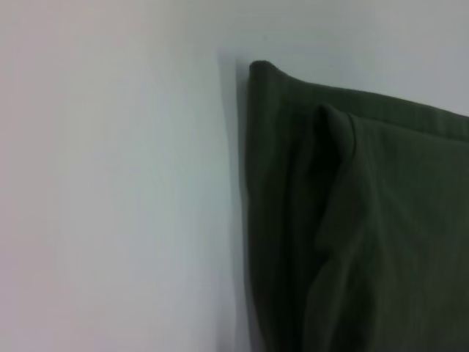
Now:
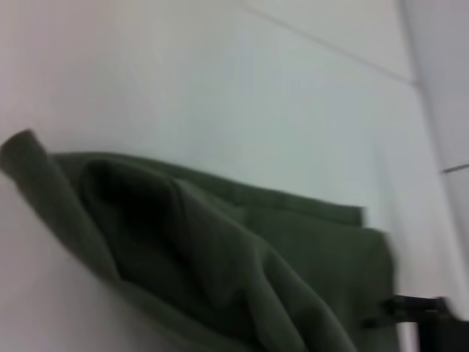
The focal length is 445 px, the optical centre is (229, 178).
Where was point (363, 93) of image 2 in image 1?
out of view
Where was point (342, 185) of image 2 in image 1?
out of view
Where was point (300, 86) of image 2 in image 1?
out of view
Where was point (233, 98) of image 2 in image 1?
out of view
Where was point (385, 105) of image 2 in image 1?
out of view
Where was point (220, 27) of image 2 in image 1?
out of view
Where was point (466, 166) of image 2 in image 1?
out of view
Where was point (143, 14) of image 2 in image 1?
out of view
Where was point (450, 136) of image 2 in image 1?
out of view
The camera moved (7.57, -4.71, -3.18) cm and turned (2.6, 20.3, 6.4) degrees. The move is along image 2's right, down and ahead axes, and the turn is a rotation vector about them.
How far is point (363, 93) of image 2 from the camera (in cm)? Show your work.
Same point in image 1: out of view, so can't triangulate
Depth ≈ 71.7 cm
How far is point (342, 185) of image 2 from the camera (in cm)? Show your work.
Same point in image 1: out of view, so can't triangulate
Depth ≈ 57.9 cm
